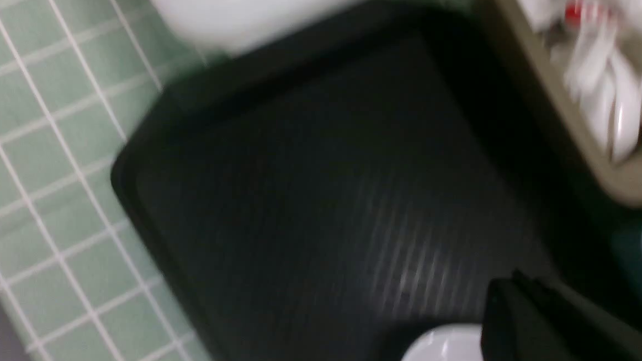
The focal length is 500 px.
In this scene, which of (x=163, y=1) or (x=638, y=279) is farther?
(x=638, y=279)

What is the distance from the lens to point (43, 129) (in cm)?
37.1

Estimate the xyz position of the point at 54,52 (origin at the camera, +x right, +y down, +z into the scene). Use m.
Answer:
(-0.196, -0.095, 0.380)

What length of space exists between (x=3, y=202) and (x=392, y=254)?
28.0 centimetres

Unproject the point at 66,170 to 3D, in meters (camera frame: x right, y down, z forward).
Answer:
(-0.183, -0.007, 0.369)

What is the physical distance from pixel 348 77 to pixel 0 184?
263 mm

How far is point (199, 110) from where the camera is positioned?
1.163 feet

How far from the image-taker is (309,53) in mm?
363

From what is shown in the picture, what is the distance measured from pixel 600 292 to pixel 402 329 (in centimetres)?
16.0

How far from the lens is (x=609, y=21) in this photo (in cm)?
35.4

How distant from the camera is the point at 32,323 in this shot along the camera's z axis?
35.4 cm

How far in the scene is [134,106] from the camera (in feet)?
1.243

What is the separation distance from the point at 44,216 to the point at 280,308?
0.179 metres

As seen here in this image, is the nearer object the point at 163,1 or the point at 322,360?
the point at 163,1

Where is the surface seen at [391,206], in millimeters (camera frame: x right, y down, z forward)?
(54, 20, 381)

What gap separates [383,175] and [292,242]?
86mm

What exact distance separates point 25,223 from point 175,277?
0.366 ft

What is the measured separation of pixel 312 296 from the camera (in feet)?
1.207

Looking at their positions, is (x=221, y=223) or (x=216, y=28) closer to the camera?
(x=216, y=28)

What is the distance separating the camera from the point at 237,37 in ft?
0.822

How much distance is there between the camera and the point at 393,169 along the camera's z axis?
385 millimetres
